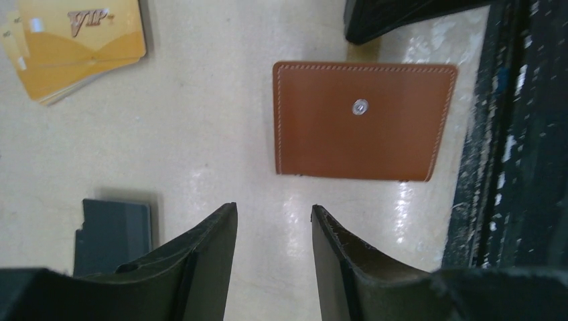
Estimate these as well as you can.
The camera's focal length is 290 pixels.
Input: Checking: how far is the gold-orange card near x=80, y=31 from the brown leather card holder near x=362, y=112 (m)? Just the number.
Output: 0.197
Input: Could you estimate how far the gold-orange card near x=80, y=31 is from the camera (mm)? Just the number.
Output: 195
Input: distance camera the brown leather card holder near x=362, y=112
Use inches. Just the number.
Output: 6.7
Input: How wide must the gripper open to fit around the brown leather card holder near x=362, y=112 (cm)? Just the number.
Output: 7.2
